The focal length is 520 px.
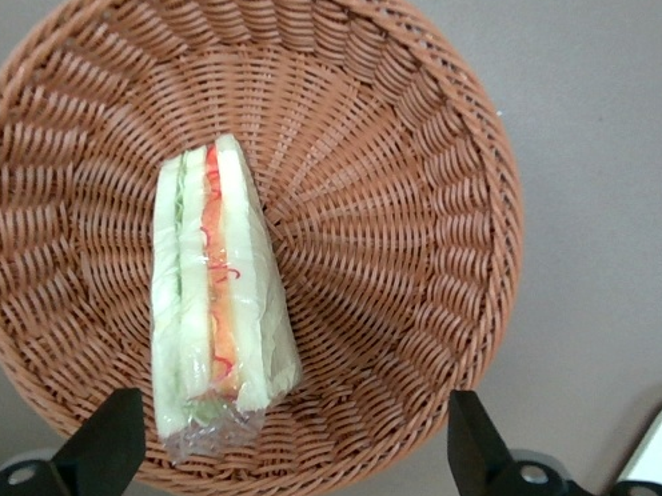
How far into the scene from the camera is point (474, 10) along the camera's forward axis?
0.297 metres

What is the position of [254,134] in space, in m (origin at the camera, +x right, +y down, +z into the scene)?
(-0.044, -0.066, 0.297)

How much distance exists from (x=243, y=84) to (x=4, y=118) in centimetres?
12.3

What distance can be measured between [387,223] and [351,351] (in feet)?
0.273

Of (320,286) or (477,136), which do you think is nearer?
(477,136)

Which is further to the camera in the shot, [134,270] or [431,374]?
[134,270]

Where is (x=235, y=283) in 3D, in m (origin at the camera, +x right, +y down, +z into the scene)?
(-0.043, 0.016, 0.234)

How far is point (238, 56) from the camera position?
0.293 metres

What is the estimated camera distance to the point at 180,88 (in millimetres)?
295

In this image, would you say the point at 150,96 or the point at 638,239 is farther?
the point at 638,239

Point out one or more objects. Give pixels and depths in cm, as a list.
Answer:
- sandwich (216,292): 23.0 cm
- basket (415,171): 30.4 cm

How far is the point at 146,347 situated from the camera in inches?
12.84

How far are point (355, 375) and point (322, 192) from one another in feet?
0.382

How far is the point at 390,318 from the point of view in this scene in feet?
1.043

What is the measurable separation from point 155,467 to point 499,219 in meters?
0.232

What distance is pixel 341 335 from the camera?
0.321 m

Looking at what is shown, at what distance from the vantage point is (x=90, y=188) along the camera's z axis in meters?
0.307

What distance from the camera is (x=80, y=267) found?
318 millimetres
